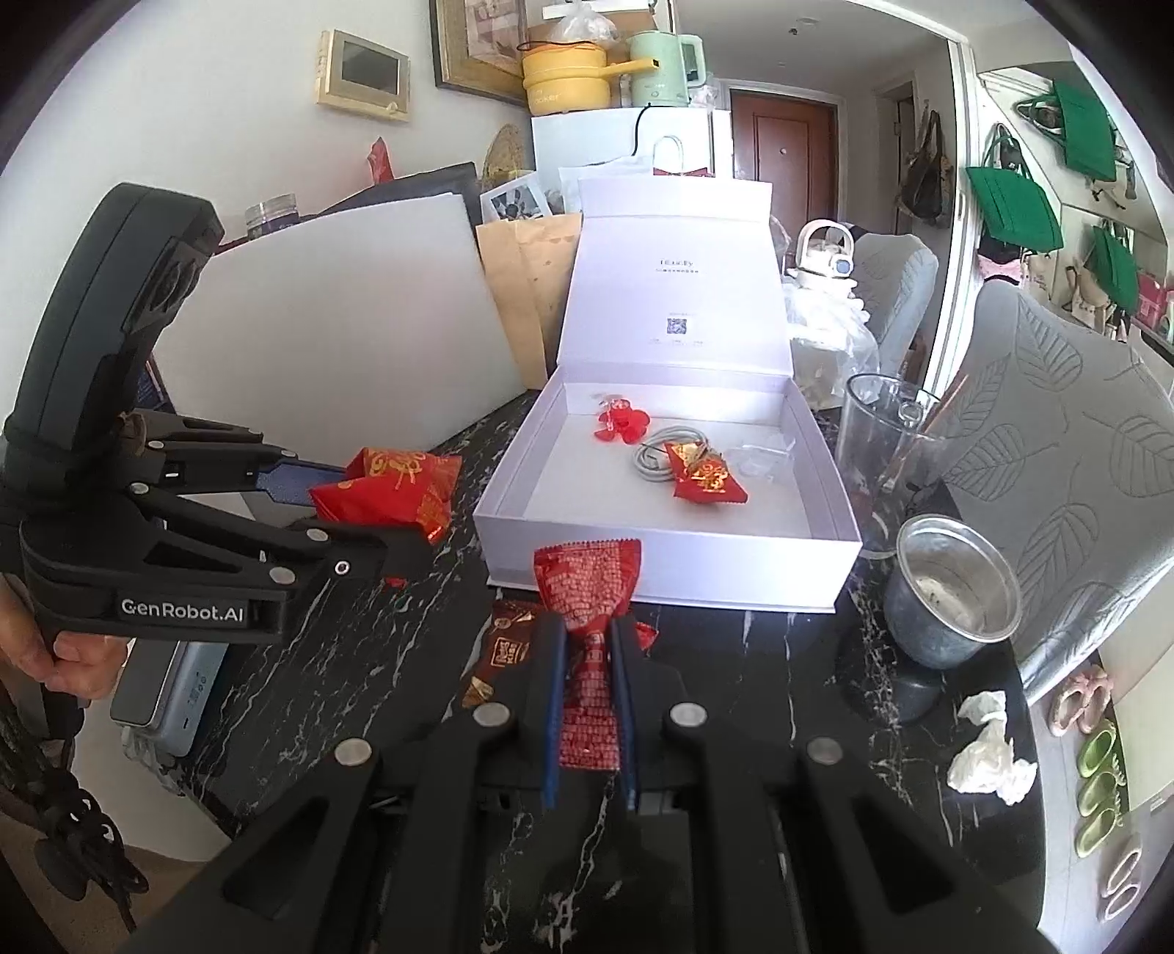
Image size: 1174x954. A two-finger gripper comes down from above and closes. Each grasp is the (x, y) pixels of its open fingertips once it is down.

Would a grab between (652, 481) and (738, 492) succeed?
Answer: Yes

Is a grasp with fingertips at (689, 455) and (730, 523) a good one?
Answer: Yes

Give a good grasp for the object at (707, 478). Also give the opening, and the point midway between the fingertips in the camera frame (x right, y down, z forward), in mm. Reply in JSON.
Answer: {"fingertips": [[658, 506], [756, 503]], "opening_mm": 74, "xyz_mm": [90, -2, 317]}

